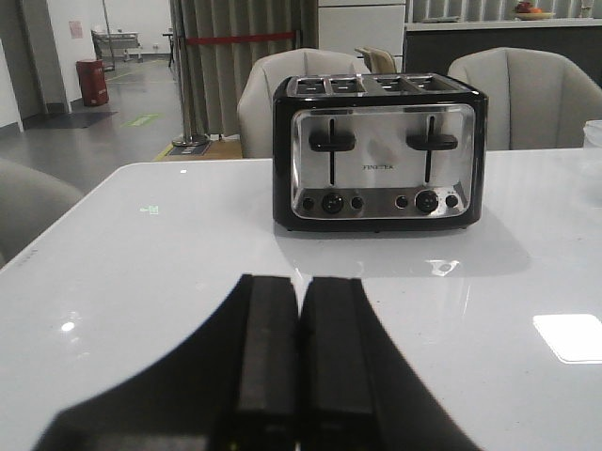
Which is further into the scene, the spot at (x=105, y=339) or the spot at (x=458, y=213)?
the spot at (x=458, y=213)

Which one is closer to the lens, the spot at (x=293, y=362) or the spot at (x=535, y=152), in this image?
the spot at (x=293, y=362)

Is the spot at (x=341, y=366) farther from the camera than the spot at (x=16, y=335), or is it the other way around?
the spot at (x=16, y=335)

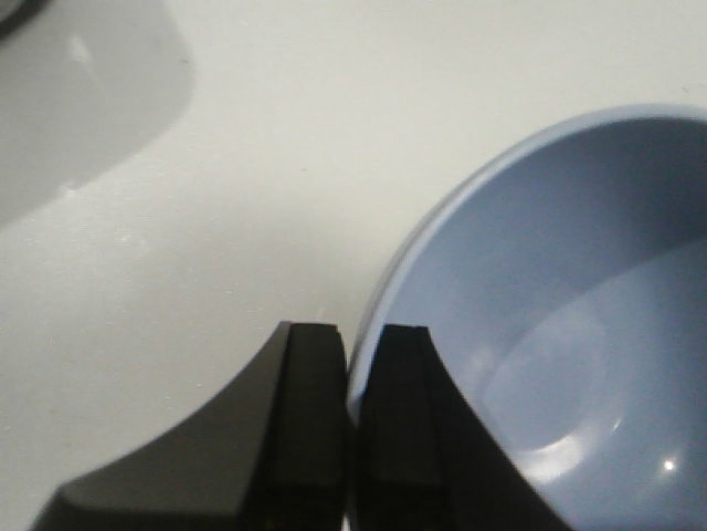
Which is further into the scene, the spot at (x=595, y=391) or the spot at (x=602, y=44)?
the spot at (x=602, y=44)

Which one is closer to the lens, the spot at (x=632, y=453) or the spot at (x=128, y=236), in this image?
the spot at (x=632, y=453)

